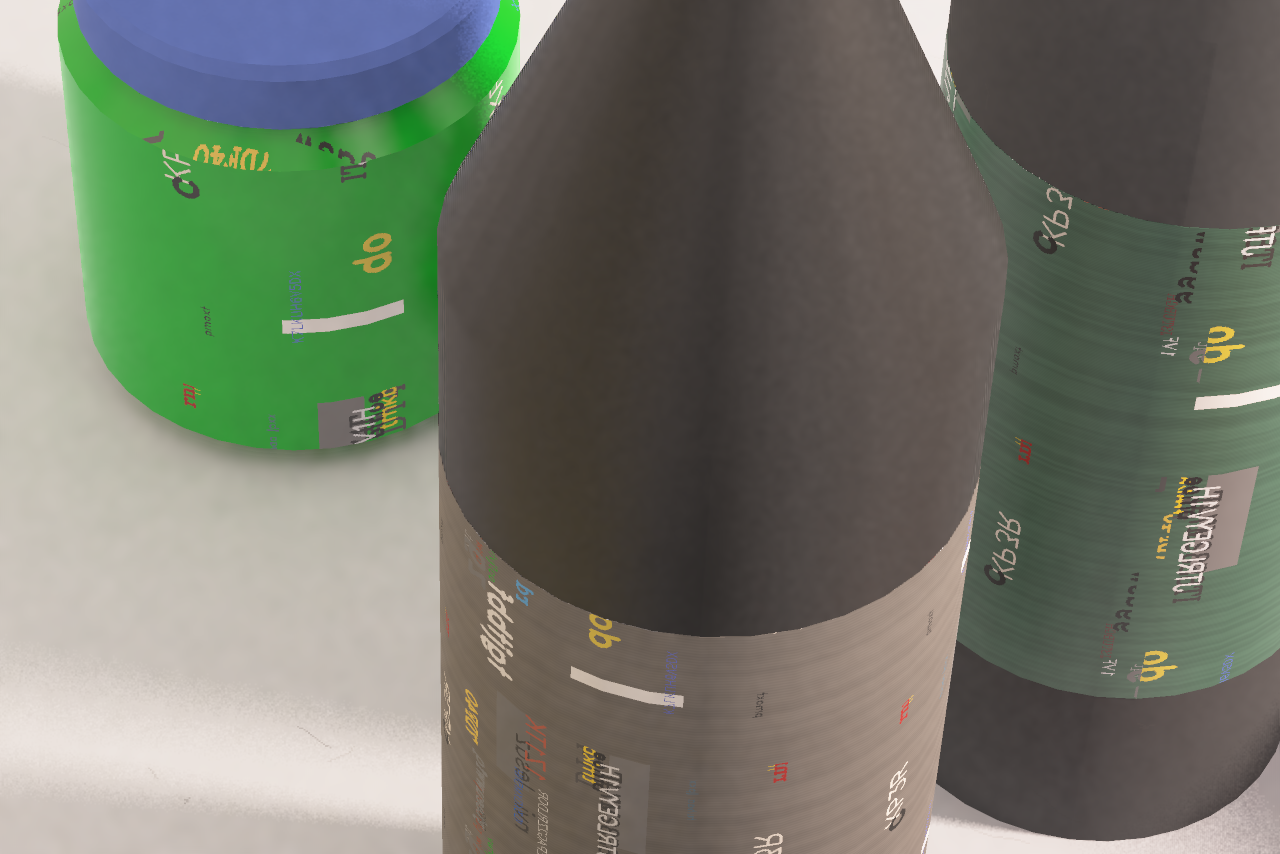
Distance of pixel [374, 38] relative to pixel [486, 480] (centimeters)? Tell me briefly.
Estimated: 18cm.
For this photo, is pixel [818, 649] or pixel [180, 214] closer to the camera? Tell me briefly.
The nearer one is pixel [818, 649].
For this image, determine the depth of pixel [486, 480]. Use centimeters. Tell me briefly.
Estimated at 51cm.
